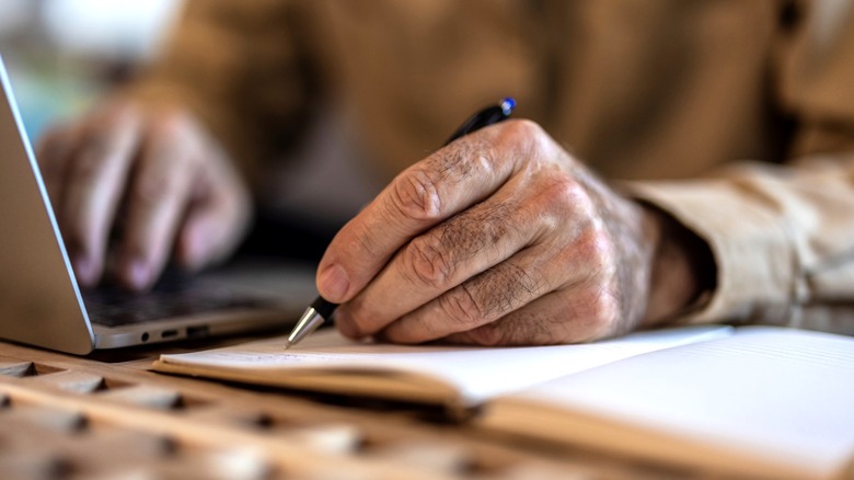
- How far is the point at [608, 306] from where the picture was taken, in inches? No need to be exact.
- It's about 15 inches away.
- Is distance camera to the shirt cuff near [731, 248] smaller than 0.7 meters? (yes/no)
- yes
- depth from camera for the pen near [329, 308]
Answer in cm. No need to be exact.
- Estimated at 38 centimeters.
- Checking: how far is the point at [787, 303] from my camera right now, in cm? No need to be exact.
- It's about 44 centimeters away.
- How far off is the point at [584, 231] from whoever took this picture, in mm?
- Maybe 375 millimeters.
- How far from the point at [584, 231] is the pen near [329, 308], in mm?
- 87 millimeters
